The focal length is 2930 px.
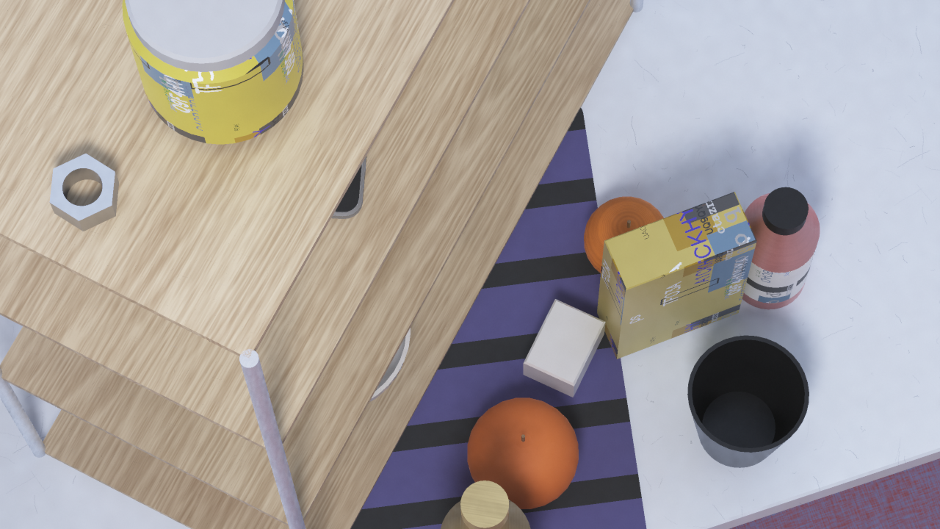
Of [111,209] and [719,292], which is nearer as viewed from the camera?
[111,209]

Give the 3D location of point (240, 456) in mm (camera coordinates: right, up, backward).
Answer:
(-146, -122, -1865)

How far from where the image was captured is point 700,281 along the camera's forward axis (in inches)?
77.89

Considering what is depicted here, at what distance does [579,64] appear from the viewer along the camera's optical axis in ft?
7.05

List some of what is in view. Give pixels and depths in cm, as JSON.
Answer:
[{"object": "block", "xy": [564, 347], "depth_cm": 205.2}, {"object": "cup", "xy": [746, 399], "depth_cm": 206.9}]

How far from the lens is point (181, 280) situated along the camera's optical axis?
1.51 metres

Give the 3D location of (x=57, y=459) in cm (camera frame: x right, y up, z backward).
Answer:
(-29.0, -13.7, -206.3)

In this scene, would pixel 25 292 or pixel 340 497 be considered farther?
pixel 340 497

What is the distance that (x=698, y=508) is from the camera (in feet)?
6.72

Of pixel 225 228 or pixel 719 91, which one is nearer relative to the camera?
pixel 225 228

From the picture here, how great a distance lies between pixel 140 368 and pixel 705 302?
19.43 inches

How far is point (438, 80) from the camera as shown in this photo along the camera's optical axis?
5.719 ft

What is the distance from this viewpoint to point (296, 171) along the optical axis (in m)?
1.53

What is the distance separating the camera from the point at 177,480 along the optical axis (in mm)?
2054

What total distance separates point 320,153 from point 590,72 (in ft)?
2.12

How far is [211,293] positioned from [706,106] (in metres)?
0.72

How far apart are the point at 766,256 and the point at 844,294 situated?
12.2cm

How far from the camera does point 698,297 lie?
2014mm
